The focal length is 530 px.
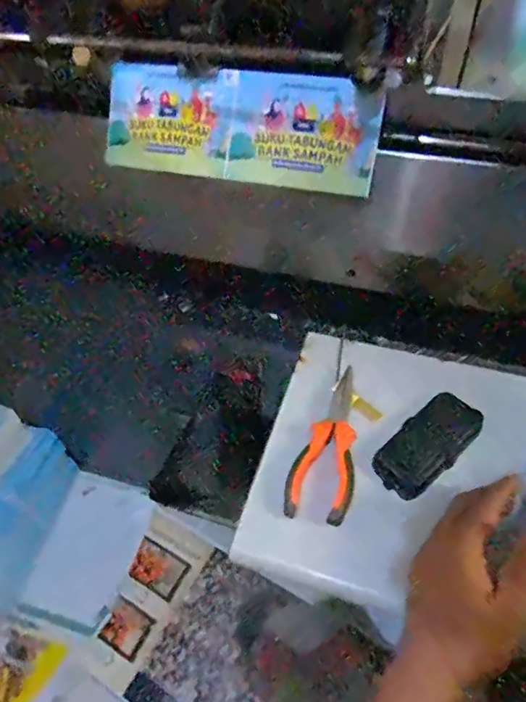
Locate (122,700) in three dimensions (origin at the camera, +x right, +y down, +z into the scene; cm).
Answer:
(-25.4, 63.1, 96.0)

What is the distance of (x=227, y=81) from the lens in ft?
1.840

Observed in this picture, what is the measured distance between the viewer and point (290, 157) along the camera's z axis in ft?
1.842

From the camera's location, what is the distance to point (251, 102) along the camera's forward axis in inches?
22.04

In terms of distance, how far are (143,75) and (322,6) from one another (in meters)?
0.210

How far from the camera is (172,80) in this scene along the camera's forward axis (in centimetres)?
58.1

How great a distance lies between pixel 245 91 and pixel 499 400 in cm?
42.5

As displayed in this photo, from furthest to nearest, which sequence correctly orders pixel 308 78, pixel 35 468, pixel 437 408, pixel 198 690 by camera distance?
pixel 35 468 → pixel 198 690 → pixel 308 78 → pixel 437 408

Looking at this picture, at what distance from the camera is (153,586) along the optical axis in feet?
3.477

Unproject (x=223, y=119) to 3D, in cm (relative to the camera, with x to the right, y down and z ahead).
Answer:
(-4.2, -24.8, 57.0)

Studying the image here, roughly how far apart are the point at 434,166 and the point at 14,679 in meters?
1.116

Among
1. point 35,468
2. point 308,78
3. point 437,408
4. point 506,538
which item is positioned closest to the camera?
point 506,538

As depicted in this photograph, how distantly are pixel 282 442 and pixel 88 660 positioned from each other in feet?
2.572

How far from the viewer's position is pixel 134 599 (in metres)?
1.055

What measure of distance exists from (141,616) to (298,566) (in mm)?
734

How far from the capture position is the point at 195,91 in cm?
57.3

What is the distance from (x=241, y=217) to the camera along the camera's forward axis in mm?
625

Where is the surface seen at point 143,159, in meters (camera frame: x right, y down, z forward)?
(-0.137, -0.219, 0.609)

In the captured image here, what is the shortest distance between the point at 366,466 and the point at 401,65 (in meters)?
0.381

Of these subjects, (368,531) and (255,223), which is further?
(255,223)

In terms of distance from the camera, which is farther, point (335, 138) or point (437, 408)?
point (335, 138)

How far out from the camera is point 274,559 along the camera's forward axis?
44.2cm
